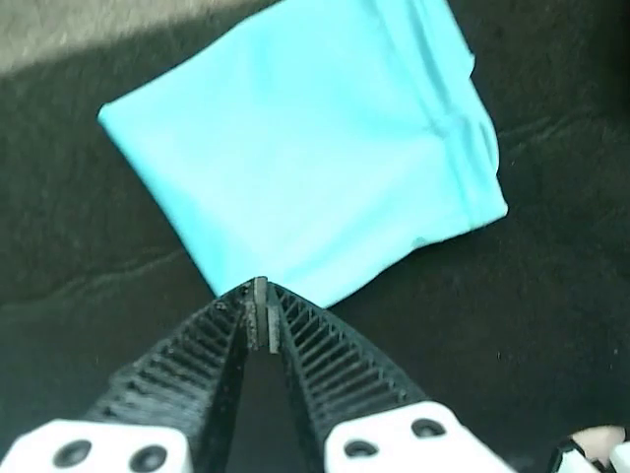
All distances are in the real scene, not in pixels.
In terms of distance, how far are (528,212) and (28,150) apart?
10.69 inches

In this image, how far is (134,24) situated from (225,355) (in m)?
0.198

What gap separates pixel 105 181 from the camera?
0.244 m

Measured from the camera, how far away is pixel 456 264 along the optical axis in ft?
0.817

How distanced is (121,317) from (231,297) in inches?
6.40

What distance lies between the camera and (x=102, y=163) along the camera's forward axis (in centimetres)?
24.2

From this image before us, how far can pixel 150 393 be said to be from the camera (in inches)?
3.39

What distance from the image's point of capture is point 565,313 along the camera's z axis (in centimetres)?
25.4

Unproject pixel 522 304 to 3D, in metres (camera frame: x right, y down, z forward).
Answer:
(0.123, 0.042, 0.253)

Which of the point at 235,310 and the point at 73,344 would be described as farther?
the point at 73,344

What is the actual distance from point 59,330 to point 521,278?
0.874 ft

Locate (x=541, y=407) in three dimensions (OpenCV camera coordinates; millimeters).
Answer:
(140, 105, 264)

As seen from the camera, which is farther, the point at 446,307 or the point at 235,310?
the point at 446,307

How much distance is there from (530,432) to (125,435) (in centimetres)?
26.8

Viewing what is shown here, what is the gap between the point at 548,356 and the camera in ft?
0.848

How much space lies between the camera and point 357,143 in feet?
0.780

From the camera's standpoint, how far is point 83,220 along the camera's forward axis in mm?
248

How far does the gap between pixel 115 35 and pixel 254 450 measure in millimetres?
244

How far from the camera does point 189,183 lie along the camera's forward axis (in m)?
0.238

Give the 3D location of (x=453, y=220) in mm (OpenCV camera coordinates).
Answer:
(81, -5, 241)
